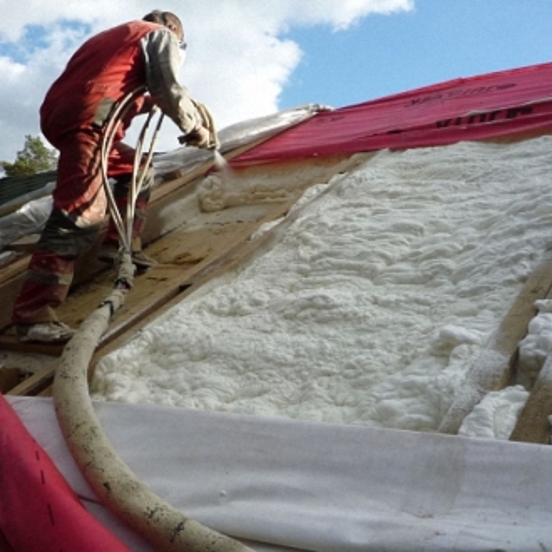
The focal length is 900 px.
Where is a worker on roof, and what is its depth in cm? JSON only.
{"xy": [82, 151], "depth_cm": 409.0}
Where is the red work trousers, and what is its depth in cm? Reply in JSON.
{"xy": [76, 221], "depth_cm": 401.3}
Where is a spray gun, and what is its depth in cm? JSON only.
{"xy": [206, 126], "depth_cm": 454.2}
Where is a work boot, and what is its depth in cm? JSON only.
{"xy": [46, 333], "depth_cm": 387.1}
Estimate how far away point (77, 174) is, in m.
4.071
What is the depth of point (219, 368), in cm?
331.2
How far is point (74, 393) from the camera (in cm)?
310.7
